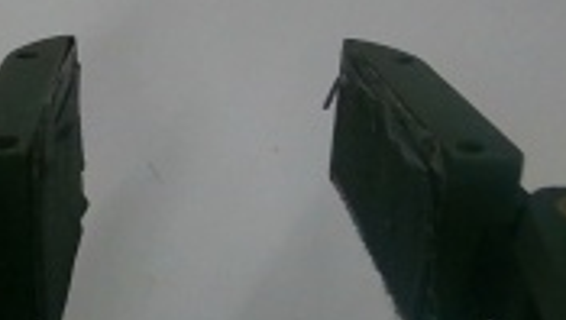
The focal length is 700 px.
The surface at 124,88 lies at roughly 163mm from the camera.
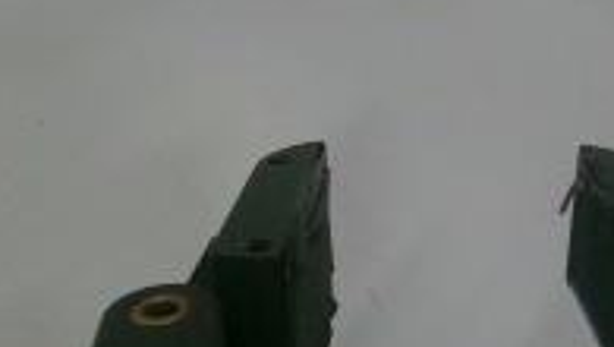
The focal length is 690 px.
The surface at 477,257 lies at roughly 171mm from the camera.
